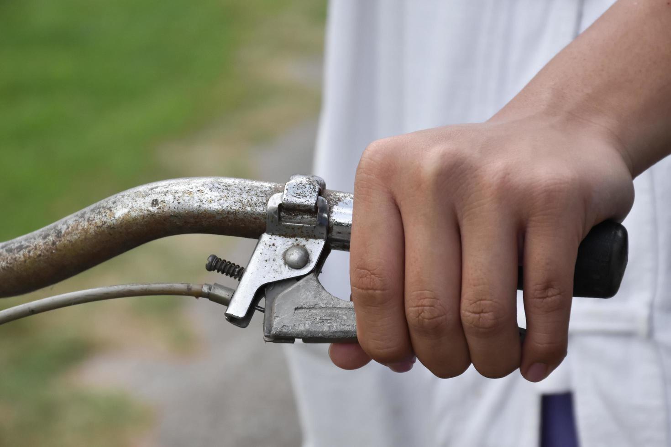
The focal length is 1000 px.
lens-to-point at (542,305) distance - 0.39 m
lens-to-black rubber handgrip distance - 0.39 m
estimated 3D distance, the black rubber handgrip at (599,262) to the point at (542,305) - 0.03 m
